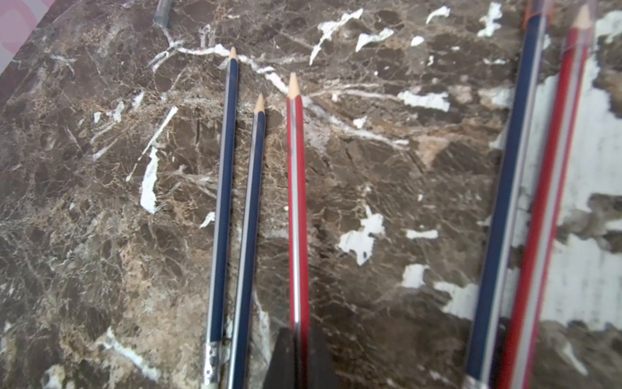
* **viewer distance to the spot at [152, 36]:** 0.214 m.
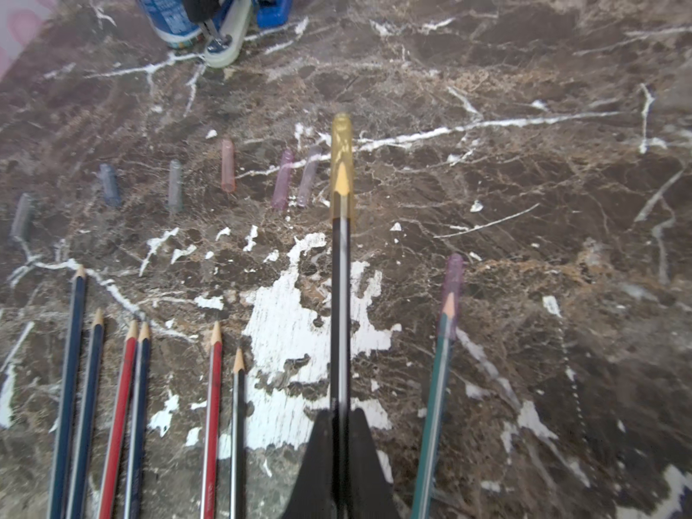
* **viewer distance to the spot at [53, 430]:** 0.183 m.
